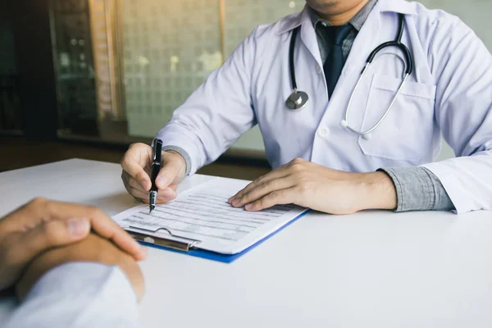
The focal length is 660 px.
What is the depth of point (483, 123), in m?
1.092
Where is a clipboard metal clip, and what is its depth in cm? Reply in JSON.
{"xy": [162, 239], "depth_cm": 83.5}
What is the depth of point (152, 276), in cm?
75.7
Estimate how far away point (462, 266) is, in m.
0.772
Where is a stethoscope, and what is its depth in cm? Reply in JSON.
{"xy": [303, 97], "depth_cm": 126.1}
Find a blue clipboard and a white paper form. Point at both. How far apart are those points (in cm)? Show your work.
Blue clipboard: pixel (224, 256), depth ~ 79.5 cm
White paper form: pixel (208, 219), depth ~ 90.6 cm
Gap across the image ~ 4.3 cm
Depth gap = 90.6 - 79.5 = 11.1 cm
Straight-line distance = sqrt(gap across the image**2 + depth gap**2) = sqrt(4.3**2 + 11.1**2) = 11.9 cm
